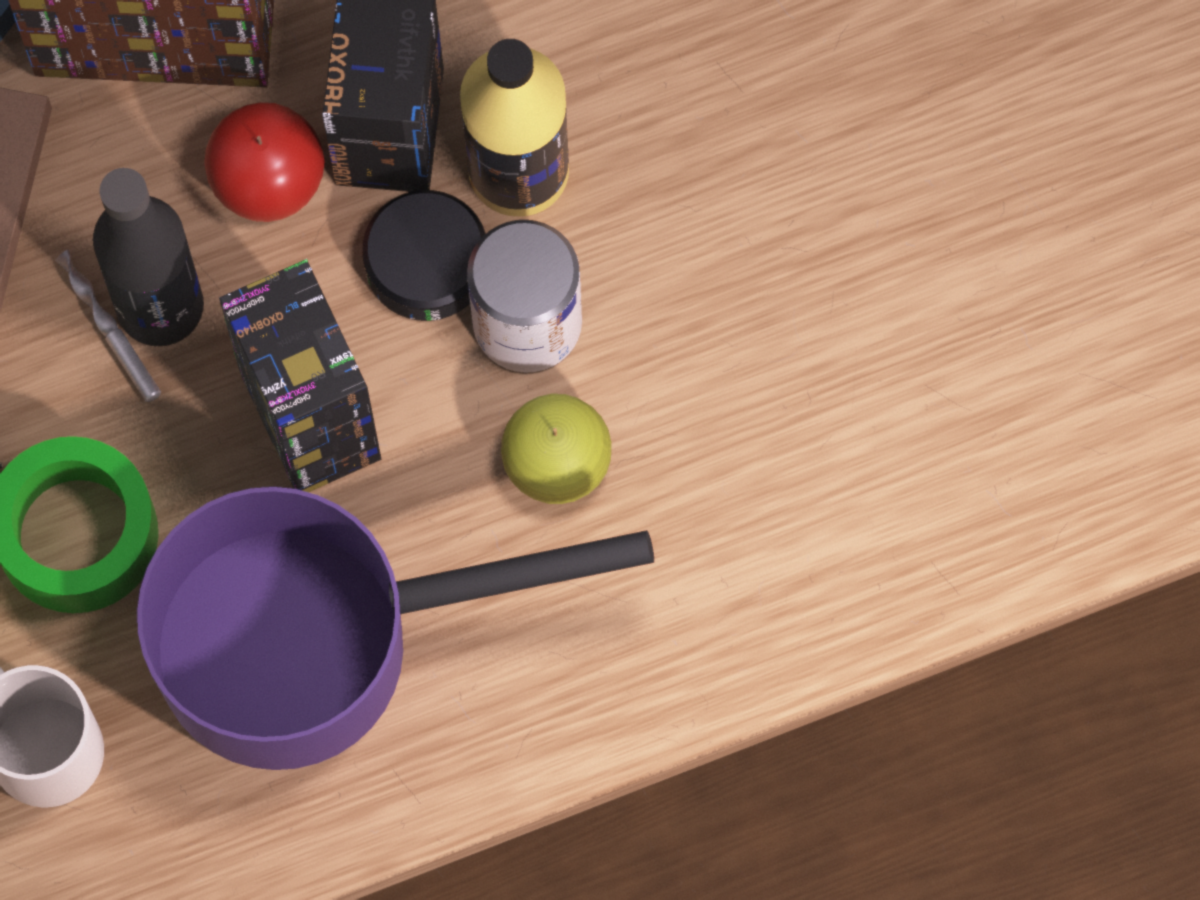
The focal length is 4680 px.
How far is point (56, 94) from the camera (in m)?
3.23
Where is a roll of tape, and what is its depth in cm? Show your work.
Location: (97, 577)
Edges: (79, 437), (79, 612)
Size in the image = 612 − 437 = 175 px
Physical size ≈ 11.6 cm
Depth = focal length × physical size / size in the image = 4680 × 11.6 / 175 = 310.2 cm
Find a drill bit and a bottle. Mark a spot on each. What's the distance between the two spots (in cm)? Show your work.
Drill bit: at (111, 332), depth ≈ 316.6 cm
Bottle: at (515, 129), depth ≈ 305.4 cm
Offset across the image ≈ 30.5 cm
Depth offset = 316.6 − 305.4 = 11.2 cm
Total distance = √(offset across the image² + depth offset²) = √(30.5² + 11.2²) = 32.5 cm
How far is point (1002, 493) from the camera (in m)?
3.14
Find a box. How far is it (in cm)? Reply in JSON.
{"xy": [383, 93], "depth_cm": 307.7}
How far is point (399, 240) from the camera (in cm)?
315.9
